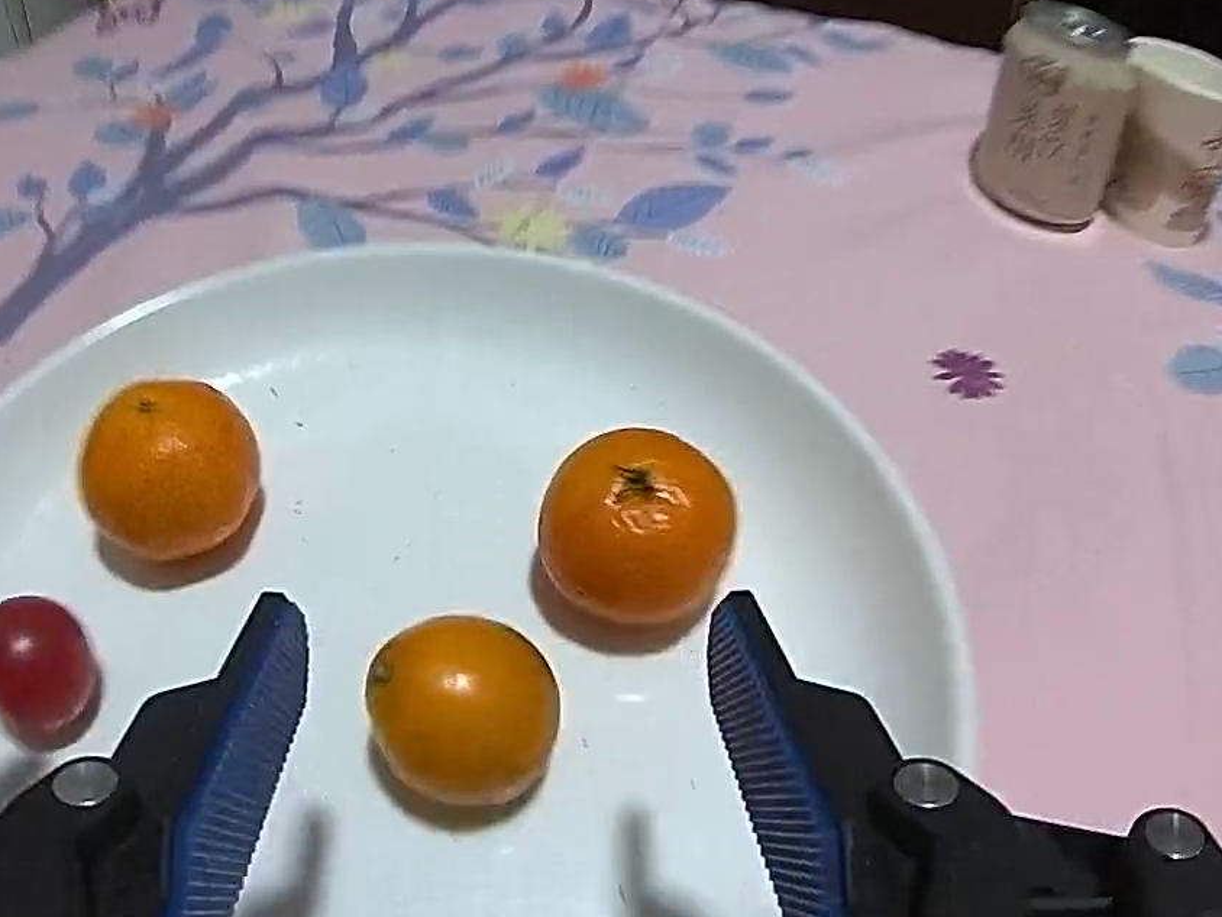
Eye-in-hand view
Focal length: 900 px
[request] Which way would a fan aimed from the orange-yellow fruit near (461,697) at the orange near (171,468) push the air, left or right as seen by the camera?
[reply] left
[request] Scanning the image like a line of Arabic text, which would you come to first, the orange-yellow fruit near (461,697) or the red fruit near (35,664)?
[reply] the orange-yellow fruit
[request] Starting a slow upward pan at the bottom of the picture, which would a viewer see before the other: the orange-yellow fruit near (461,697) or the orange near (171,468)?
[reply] the orange-yellow fruit
